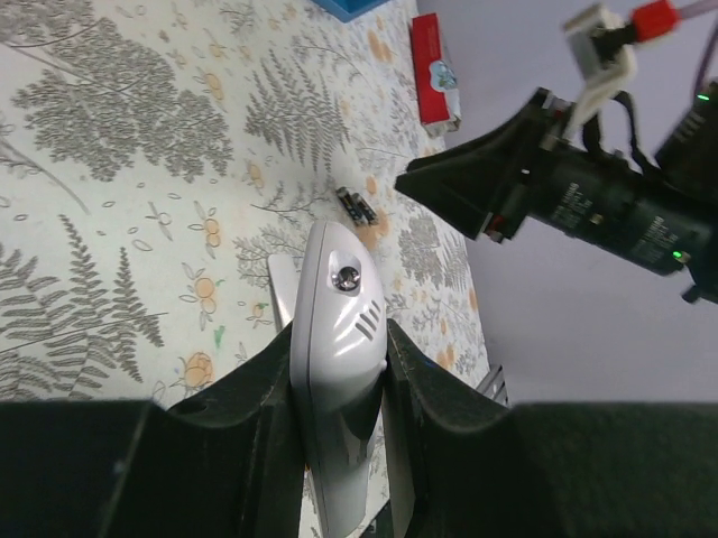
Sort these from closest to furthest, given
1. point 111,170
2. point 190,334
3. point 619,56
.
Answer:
point 111,170 → point 190,334 → point 619,56

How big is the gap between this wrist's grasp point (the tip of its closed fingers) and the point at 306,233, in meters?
0.19

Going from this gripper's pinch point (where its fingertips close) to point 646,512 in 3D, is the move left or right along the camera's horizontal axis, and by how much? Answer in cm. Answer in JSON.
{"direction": "right", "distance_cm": 2.2}

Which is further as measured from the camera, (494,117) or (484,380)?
(494,117)

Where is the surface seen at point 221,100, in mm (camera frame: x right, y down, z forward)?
(-81, -109, 276)

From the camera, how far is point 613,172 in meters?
0.29

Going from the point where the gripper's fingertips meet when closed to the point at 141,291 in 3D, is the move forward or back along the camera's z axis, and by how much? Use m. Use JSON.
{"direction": "forward", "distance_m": 0.054}

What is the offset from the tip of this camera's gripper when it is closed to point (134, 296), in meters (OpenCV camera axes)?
(-0.097, -0.007, 0.050)

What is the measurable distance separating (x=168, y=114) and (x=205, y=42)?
70 millimetres

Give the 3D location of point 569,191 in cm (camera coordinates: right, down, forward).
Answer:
(14.6, -5.5, 29.1)

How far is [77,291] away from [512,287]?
708 mm

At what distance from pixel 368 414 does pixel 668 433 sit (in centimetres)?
8.0

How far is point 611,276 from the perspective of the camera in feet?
2.27

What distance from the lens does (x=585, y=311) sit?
0.71m

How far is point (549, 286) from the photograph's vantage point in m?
0.74

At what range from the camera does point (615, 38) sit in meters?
0.24

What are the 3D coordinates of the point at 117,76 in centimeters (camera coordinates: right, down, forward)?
(-11.4, -9.6, 21.2)

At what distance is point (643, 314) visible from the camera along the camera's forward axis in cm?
67.5

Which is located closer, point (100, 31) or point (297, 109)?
point (100, 31)

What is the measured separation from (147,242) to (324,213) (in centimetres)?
17.2

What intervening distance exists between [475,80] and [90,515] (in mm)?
857

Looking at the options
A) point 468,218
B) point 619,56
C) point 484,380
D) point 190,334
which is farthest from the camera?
point 484,380

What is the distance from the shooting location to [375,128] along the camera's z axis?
489 mm

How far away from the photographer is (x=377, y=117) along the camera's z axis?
0.50 metres

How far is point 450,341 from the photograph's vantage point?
58.4cm

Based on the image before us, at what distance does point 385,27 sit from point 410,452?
2.070 ft

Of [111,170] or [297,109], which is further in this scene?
[297,109]
